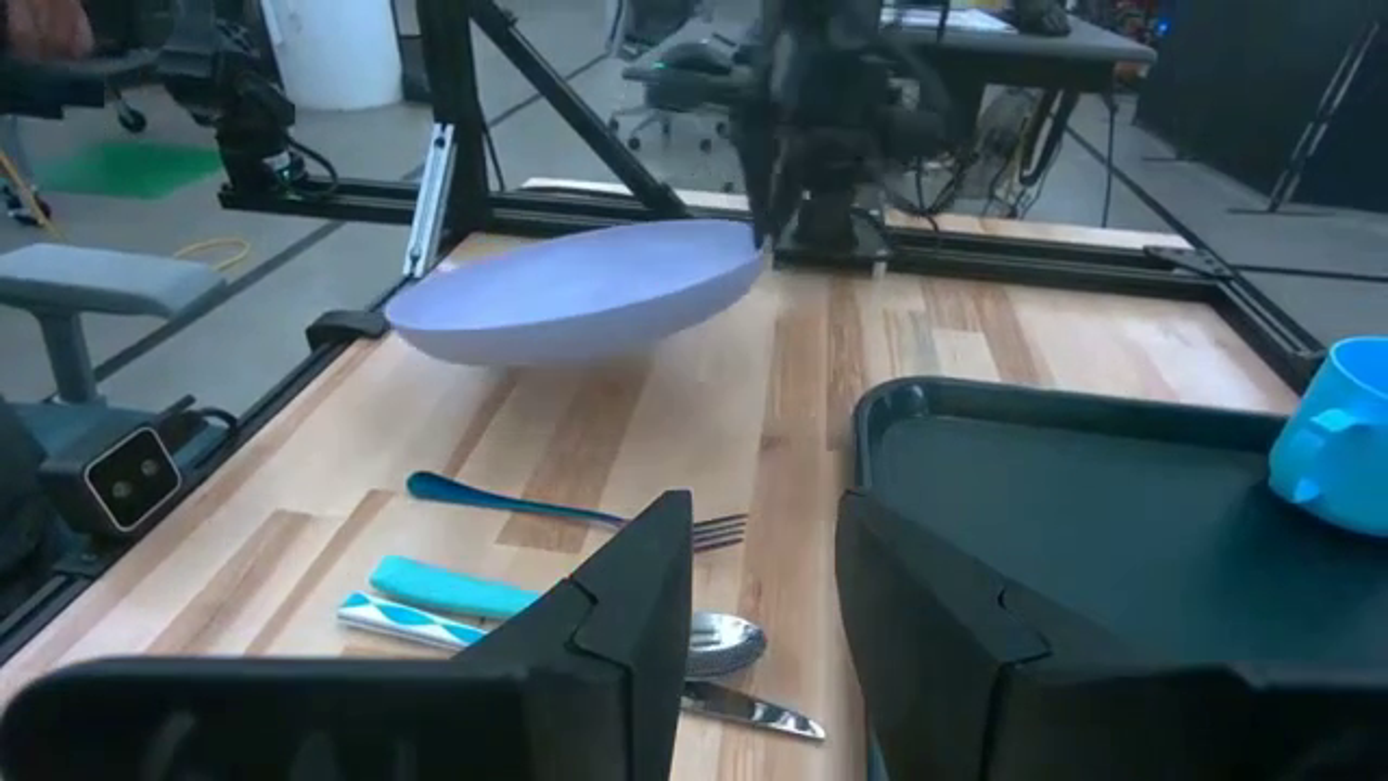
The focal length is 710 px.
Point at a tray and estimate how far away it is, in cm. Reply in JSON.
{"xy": [1096, 491], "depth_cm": 43.1}
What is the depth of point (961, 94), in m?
1.126
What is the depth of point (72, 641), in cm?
31.6
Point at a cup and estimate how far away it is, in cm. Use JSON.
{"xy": [1332, 443], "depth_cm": 38.4}
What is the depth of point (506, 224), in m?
0.720
